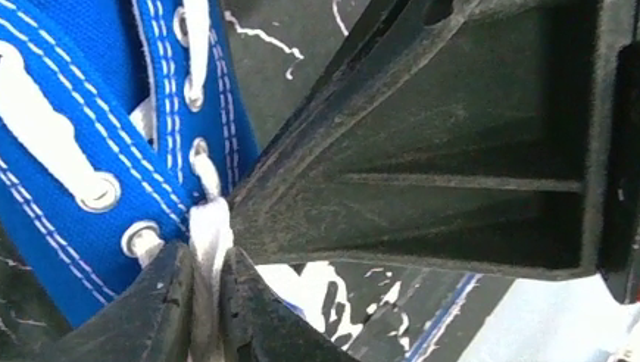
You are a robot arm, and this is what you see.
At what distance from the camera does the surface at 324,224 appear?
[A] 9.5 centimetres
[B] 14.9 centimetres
B
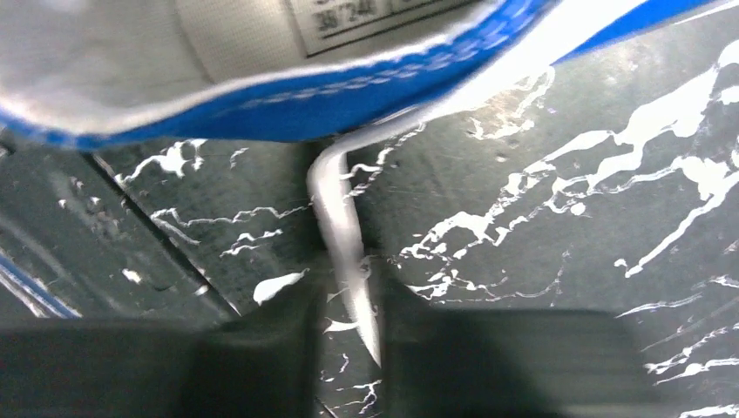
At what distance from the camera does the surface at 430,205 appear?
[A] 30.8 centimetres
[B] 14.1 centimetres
B
